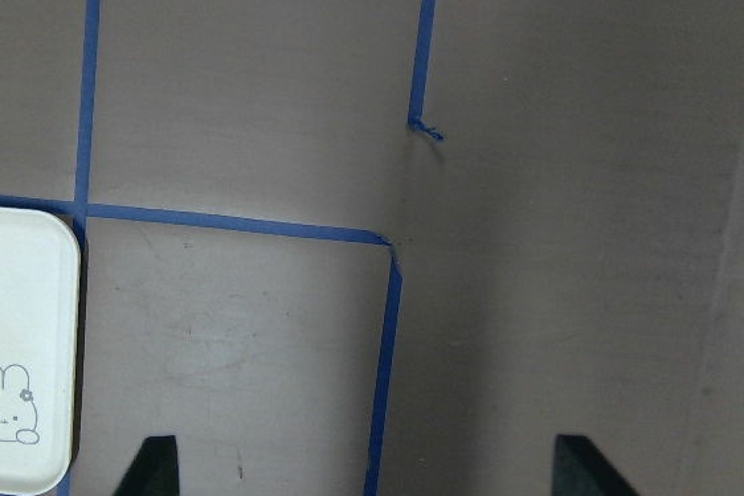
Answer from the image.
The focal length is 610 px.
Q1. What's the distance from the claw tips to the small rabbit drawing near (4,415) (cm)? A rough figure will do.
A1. approximately 42 centimetres

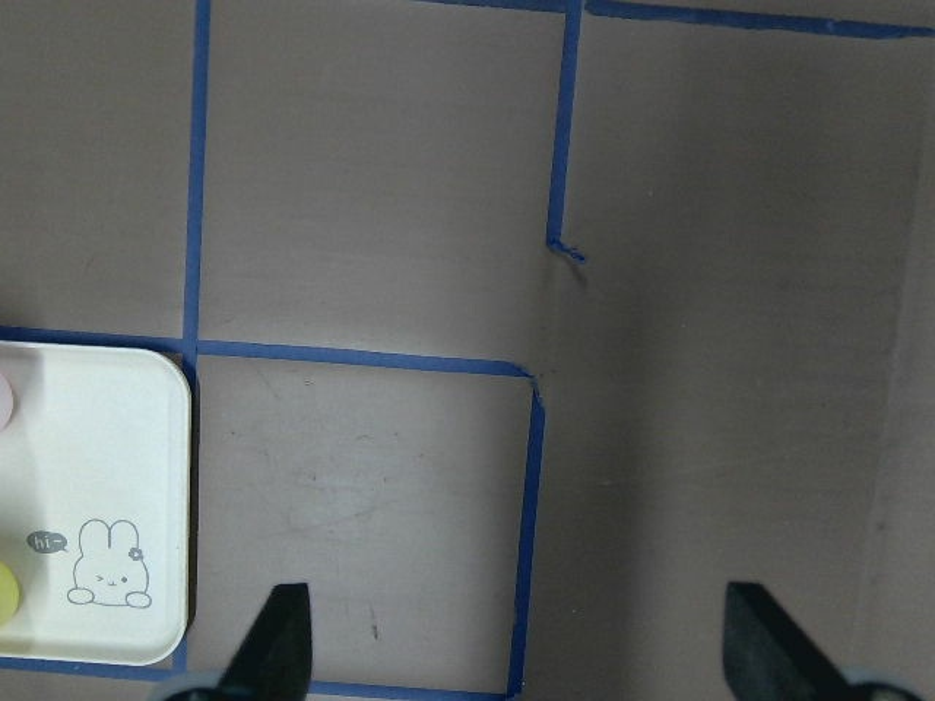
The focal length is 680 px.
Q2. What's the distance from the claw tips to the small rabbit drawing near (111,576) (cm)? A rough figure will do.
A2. approximately 43 centimetres

